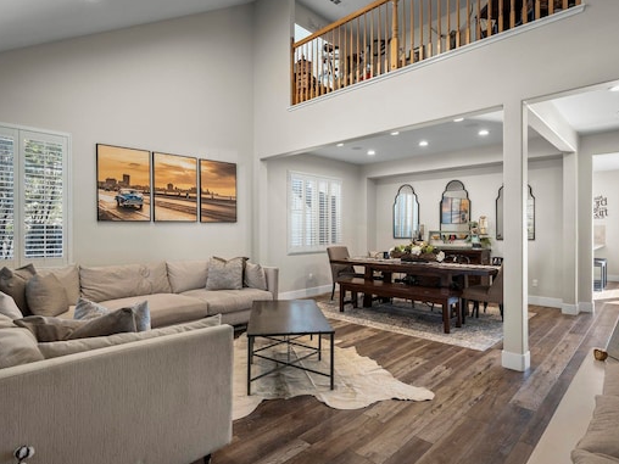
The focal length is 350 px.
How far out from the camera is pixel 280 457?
6.62ft

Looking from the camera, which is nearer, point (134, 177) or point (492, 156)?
point (134, 177)

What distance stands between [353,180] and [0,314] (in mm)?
6652

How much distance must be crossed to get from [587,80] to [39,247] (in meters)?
5.43

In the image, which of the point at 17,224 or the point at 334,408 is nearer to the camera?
the point at 334,408

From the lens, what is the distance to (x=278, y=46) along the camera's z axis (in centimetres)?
546

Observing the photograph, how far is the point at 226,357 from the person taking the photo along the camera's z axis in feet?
6.29

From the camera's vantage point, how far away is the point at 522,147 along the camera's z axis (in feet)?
10.1

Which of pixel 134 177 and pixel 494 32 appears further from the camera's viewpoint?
pixel 134 177

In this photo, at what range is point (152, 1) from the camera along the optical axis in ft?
13.3

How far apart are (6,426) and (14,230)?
3264 millimetres

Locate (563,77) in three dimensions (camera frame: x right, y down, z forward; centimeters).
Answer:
(207, -126, 278)

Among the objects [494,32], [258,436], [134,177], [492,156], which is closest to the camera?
[258,436]

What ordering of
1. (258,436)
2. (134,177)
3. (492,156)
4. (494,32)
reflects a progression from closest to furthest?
(258,436) → (494,32) → (134,177) → (492,156)

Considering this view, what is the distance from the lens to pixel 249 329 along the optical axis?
2.87 meters

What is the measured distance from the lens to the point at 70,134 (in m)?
4.16

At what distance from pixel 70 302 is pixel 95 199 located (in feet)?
4.21

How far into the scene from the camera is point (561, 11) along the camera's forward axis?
278 centimetres

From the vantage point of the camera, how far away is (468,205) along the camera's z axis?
259 inches

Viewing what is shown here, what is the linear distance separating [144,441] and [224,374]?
0.44 metres

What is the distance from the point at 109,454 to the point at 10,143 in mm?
3678

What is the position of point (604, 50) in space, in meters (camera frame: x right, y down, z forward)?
(2.26, -1.39, 2.58)

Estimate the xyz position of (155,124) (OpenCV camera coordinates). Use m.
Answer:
(-2.05, -1.44, 4.82)
